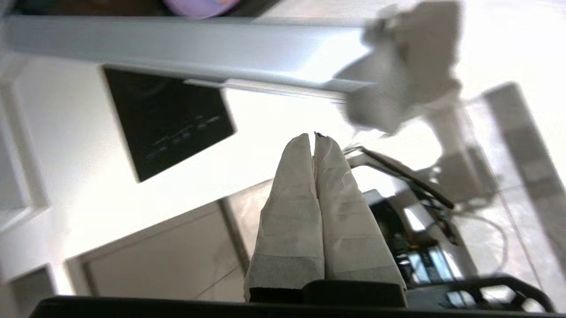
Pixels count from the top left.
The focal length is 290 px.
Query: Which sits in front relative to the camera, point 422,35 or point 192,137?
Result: point 422,35
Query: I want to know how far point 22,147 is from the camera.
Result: 88.3 centimetres
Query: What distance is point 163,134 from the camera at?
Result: 59.0 centimetres
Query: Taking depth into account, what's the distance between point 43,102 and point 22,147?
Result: 20.1 centimetres
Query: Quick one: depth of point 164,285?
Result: 119.3 centimetres
